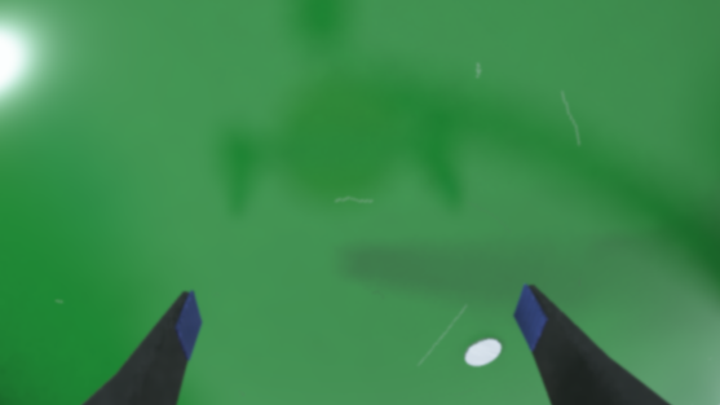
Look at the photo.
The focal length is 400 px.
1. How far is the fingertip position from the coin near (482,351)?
About 0.097 metres
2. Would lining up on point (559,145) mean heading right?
Yes
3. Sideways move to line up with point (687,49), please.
0.142 metres right
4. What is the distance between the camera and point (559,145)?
About 0.130 metres
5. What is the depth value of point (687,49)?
About 0.110 metres
